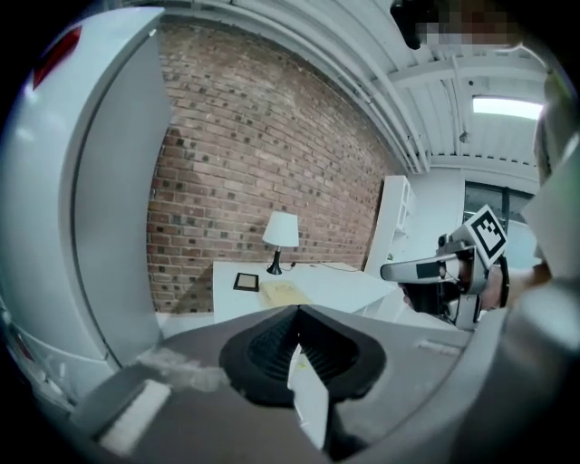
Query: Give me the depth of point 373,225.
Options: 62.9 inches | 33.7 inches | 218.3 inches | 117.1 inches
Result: 62.9 inches
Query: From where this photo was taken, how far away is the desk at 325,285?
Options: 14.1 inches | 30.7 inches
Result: 30.7 inches
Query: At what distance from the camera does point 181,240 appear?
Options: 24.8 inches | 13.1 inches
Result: 24.8 inches
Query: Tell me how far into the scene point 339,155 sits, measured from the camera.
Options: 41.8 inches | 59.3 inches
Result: 41.8 inches
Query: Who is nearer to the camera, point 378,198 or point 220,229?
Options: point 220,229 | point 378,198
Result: point 220,229
